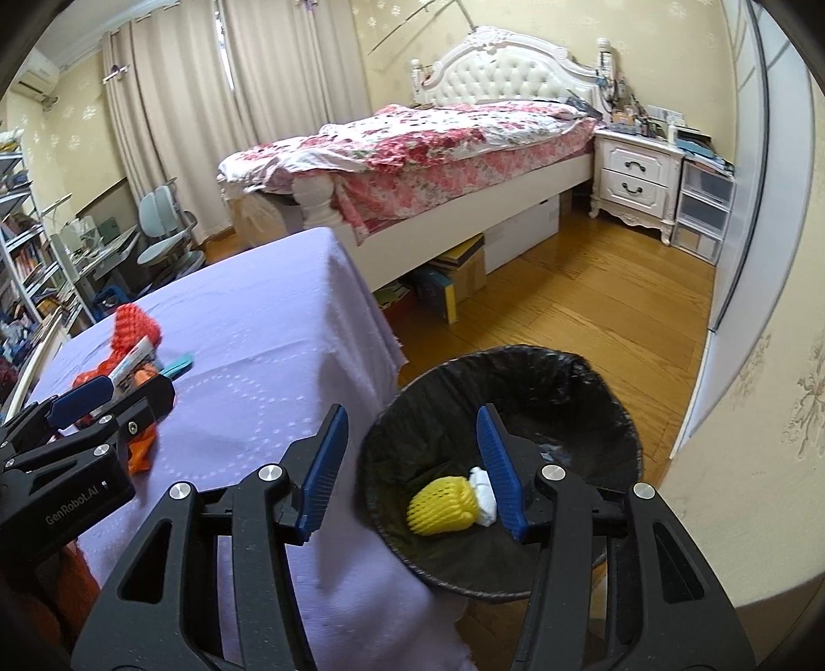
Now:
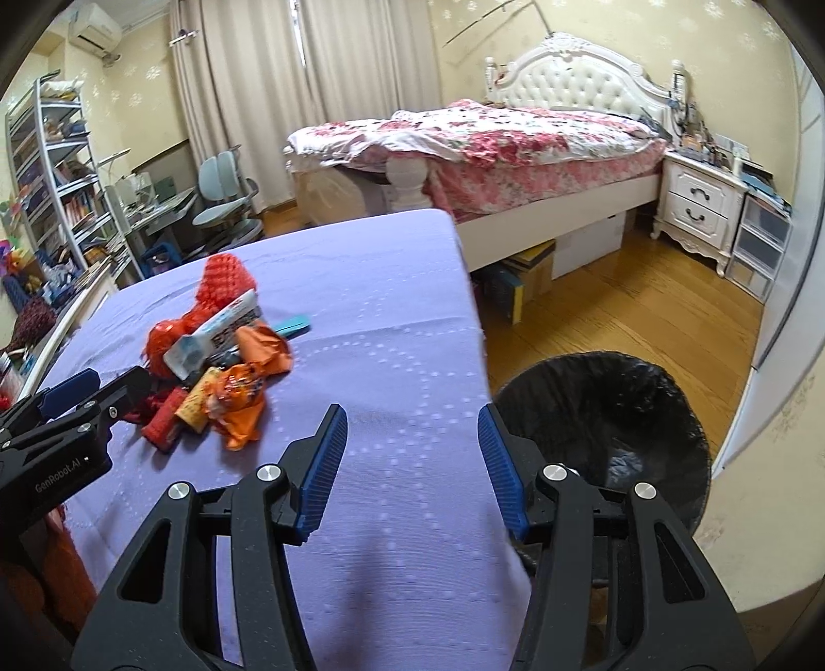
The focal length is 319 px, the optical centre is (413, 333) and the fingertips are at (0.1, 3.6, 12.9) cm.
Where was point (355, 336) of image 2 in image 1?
[220, 369]
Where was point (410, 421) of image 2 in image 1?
[247, 446]
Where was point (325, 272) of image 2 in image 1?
[213, 309]
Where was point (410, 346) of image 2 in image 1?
[259, 374]
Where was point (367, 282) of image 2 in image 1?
[242, 315]
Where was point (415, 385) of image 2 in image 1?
[255, 412]
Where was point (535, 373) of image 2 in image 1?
[431, 378]
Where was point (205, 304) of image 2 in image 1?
[118, 353]
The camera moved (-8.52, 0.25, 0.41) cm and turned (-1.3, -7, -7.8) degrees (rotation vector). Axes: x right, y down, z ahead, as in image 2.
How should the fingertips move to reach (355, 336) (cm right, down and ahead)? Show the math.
Same point in image 1: (220, 369)
Lens distortion: too large to triangulate
Depth by eye ≈ 23.4 cm
Right of the camera = (x - centre x) × depth / focal length = (355 - 413) × 23.4 / 319 = -4.3 cm
Down from the camera = (y - centre y) × depth / focal length = (336 - 333) × 23.4 / 319 = 0.2 cm
From the fingertips = (right, down, depth) - fingertips = (-4.3, 0.2, 23.4) - (0.1, 3.6, 12.9) = (-4.4, -3.4, 10.5) cm
If I closed now, would that point be between the fingertips? no
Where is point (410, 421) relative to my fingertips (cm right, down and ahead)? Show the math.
Same point in image 1: (247, 446)
Lens distortion: too large to triangulate
Depth by eye ≈ 17.1 cm
Right of the camera = (x - centre x) × depth / focal length = (410 - 413) × 17.1 / 319 = -0.2 cm
Down from the camera = (y - centre y) × depth / focal length = (421 - 333) × 17.1 / 319 = 4.7 cm
From the fingertips = (right, down, depth) - fingertips = (-0.2, 4.7, 17.1) - (0.1, 3.6, 12.9) = (-0.3, 1.1, 4.2) cm
If I closed now, would that point be between the fingertips? no
